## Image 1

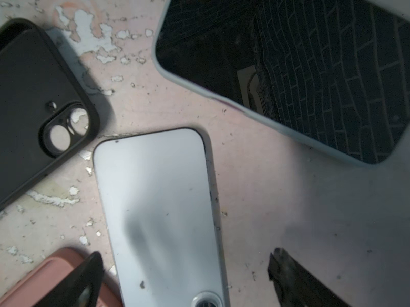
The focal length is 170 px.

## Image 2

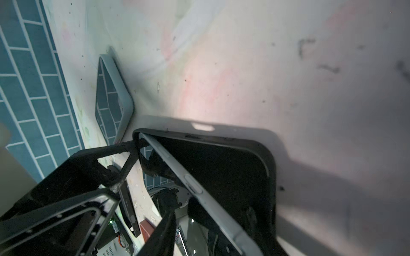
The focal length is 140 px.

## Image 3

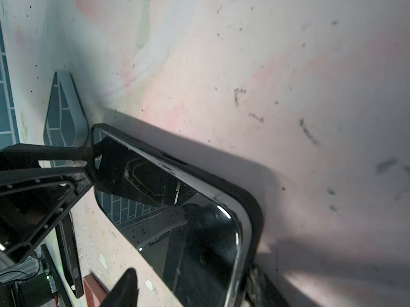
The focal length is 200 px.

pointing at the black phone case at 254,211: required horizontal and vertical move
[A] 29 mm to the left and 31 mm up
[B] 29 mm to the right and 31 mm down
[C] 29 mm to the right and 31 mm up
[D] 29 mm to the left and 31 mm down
C
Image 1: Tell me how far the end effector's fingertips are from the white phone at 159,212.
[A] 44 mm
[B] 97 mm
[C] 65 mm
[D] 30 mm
D
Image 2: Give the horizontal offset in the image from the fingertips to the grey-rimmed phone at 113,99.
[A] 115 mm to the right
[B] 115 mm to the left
B
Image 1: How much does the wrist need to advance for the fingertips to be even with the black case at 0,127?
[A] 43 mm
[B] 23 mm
A
